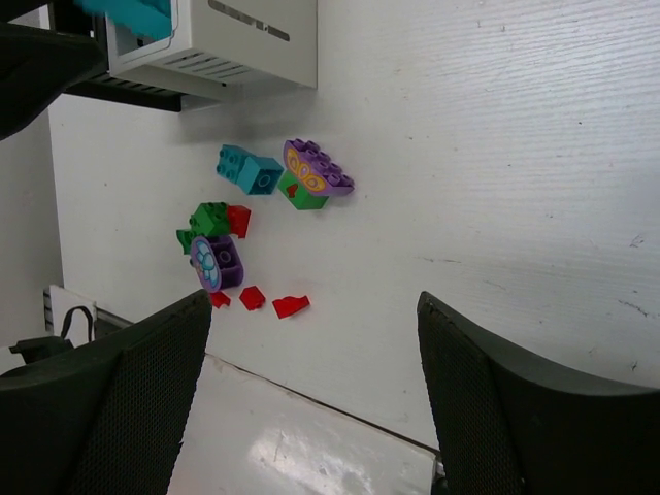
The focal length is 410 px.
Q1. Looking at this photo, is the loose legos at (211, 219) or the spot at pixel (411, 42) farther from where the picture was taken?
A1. loose legos at (211, 219)

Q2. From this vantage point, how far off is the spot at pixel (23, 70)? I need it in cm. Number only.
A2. 22.7

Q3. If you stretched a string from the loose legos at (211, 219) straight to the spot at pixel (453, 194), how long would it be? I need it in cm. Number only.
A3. 24.6

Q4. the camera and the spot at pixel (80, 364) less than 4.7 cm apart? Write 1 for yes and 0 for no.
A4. 0

